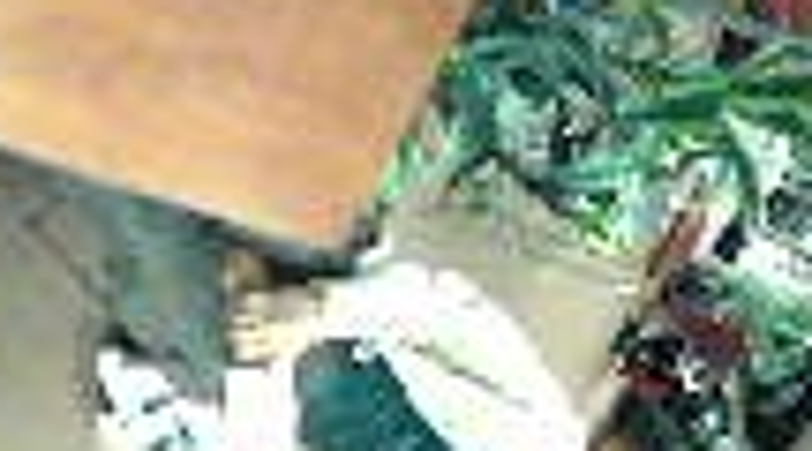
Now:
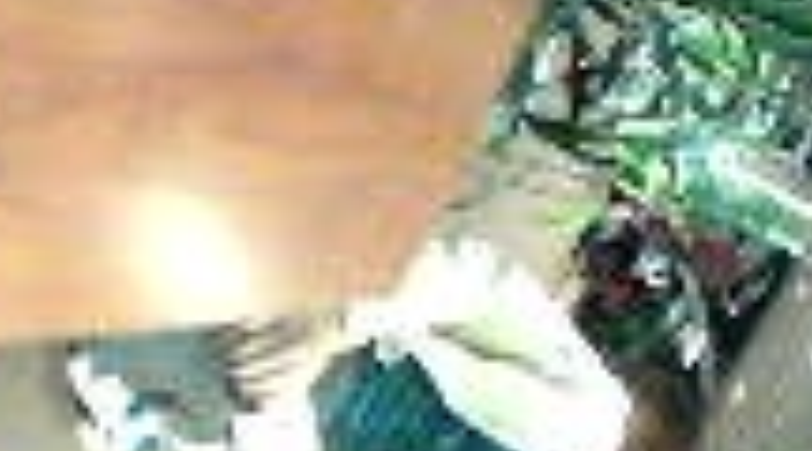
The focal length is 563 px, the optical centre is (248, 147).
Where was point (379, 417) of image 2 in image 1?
[352, 408]
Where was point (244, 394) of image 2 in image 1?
[237, 356]
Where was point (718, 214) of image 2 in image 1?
[756, 316]
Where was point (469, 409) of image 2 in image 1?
[431, 414]
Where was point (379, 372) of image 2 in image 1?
[356, 368]
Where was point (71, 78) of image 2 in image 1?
[139, 48]
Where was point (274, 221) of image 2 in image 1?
[237, 151]
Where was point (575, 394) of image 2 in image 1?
[528, 416]
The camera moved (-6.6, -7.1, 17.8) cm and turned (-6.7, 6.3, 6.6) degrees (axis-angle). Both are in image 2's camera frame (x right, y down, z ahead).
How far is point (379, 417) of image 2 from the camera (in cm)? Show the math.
Same point in image 1: (352, 408)
Lens distortion: too large to triangulate
Depth ~ 67.8 cm
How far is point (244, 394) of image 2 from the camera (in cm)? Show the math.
Same point in image 1: (237, 356)
Lens distortion: too large to triangulate
Depth ~ 58.8 cm
